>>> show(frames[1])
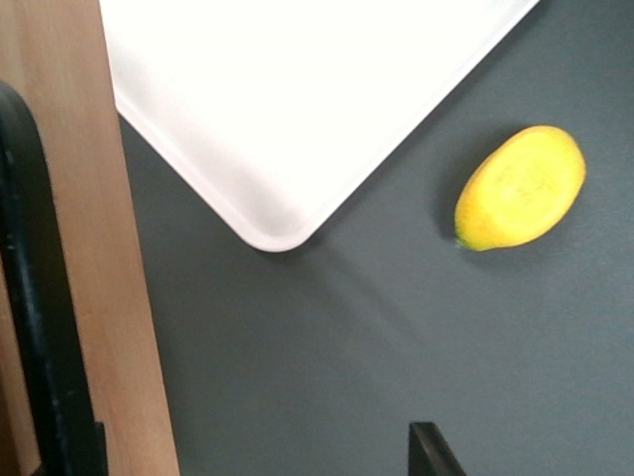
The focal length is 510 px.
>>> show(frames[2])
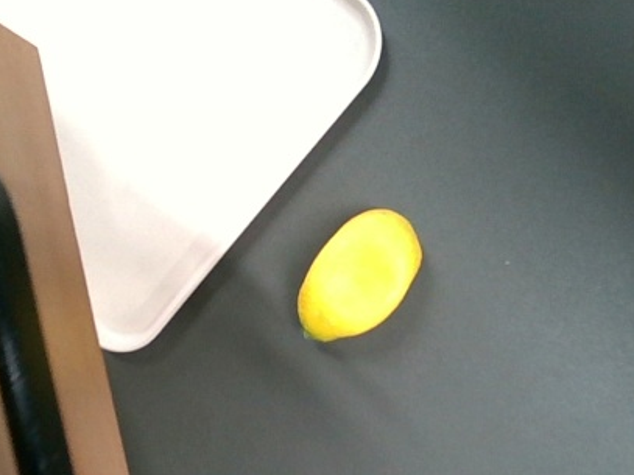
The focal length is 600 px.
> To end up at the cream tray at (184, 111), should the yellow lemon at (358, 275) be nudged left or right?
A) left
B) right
A
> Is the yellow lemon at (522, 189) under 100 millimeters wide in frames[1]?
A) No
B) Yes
B
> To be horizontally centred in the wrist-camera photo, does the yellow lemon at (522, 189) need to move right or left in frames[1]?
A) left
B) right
A
